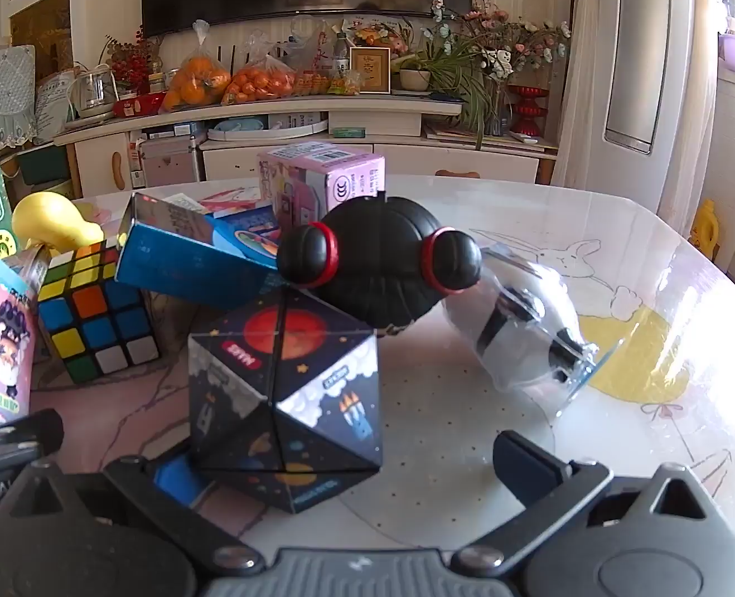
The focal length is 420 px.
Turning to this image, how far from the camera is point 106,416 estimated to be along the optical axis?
0.492ft

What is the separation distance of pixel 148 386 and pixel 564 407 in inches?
7.29

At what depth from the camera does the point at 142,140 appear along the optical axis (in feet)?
3.786

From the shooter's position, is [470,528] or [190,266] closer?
[470,528]

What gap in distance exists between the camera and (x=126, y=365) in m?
0.175

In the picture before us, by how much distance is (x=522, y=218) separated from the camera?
0.332 metres

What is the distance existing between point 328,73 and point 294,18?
0.955ft

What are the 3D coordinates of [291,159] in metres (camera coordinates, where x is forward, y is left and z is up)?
(0.218, 0.042, 0.077)

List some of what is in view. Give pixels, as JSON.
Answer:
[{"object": "space-print cube", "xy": [286, 393]}]

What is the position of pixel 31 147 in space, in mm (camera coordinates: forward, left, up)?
(1170, 1329, 650)

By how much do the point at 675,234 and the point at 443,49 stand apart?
1.156m

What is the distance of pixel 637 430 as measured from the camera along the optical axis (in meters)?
0.148

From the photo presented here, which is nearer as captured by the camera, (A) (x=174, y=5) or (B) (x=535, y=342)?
(B) (x=535, y=342)

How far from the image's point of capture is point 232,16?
45.30 inches

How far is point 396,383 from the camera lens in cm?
17.2

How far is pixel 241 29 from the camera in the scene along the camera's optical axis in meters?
1.197

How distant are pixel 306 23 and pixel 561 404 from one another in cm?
147.6

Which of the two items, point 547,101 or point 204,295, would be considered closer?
point 204,295
